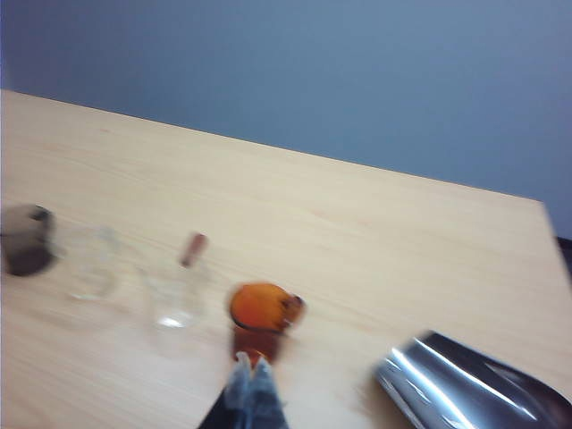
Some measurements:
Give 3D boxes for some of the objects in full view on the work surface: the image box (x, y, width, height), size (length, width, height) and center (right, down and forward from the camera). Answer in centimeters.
- orange glass mug: [230, 283, 75, 83]; [6.0, 5.6, 6.0]; [-2.2, 10.8, 38.3] cm

